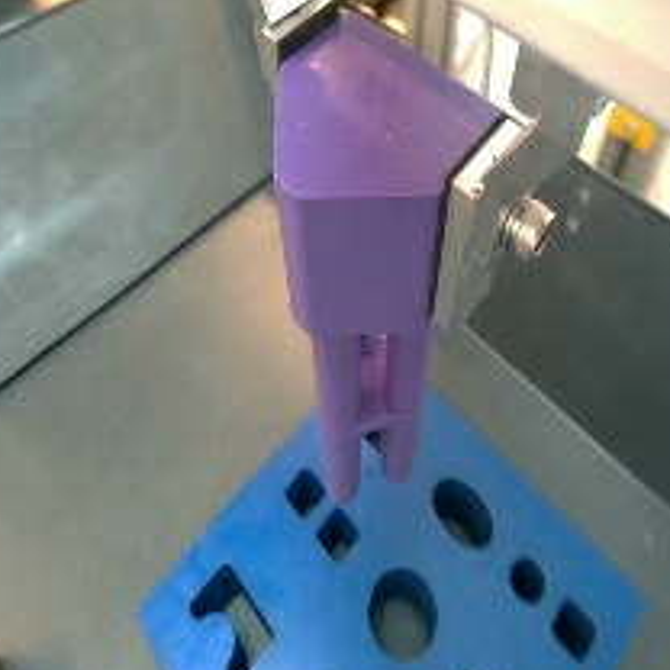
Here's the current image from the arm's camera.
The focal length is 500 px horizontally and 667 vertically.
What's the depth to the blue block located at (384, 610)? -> 35.9 centimeters
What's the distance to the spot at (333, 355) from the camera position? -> 15.9 centimeters
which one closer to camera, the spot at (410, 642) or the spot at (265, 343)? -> the spot at (410, 642)
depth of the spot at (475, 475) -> 35.6 centimeters
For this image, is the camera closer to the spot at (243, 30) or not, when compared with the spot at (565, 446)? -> no
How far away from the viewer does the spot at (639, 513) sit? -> 38.8 centimeters
